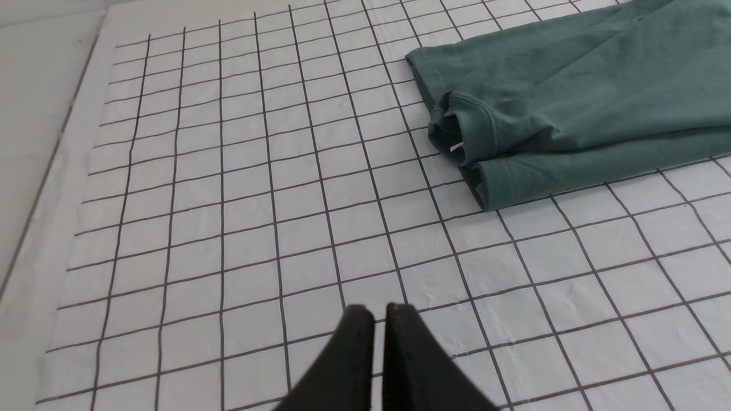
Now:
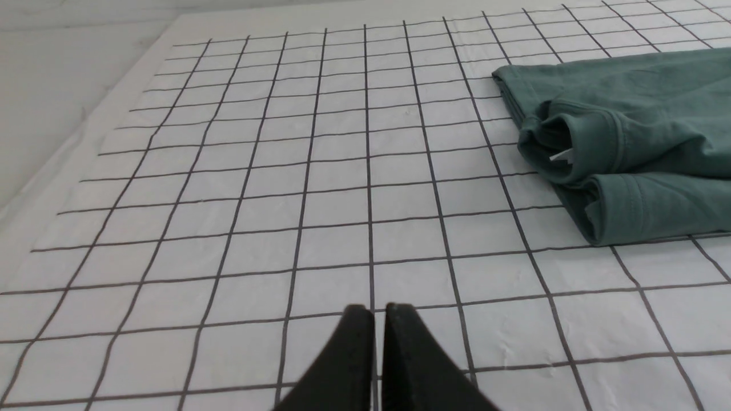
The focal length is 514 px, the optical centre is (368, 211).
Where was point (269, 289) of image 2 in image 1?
[263, 275]
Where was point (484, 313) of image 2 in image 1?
[414, 272]
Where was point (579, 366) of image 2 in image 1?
[475, 301]
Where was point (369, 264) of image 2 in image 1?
[331, 246]
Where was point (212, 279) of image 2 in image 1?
[219, 274]
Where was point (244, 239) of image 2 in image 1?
[234, 238]
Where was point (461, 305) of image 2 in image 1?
[399, 269]
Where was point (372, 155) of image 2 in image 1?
[319, 149]
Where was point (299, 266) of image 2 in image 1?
[281, 255]
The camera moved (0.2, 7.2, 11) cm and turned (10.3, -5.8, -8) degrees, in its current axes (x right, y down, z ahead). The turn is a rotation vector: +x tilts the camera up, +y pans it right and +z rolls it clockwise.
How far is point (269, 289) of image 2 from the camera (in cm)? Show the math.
In image 1: (263, 275)
Lens distortion: small
Corrected for the turn = (263, 275) rotated by (-10.3, 5.8, 8) degrees = (299, 358)
Parallax in y = 358 - 289 = 69 px
Pixels from centre = 358 - 211 = 147 px
Depth = (focal length * move down - pixels from centre * move ahead) / parallax = (514 * 7.2 - 147 * 11) / 69 = (3700.8 - 1617) / 69 = 2083.8 / 69 = 30.2 cm
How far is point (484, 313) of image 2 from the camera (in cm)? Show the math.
In image 1: (414, 272)
Lens distortion: small
Corrected for the turn = (414, 272) rotated by (-10.3, 5.8, 8) degrees = (454, 380)
Parallax in y = 380 - 313 = 67 px
Pixels from centre = 380 - 211 = 169 px
Depth = (focal length * move down - pixels from centre * move ahead) / parallax = (514 * 7.2 - 169 * 11) / 67 = (3700.8 - 1859) / 67 = 1841.8 / 67 = 27.5 cm
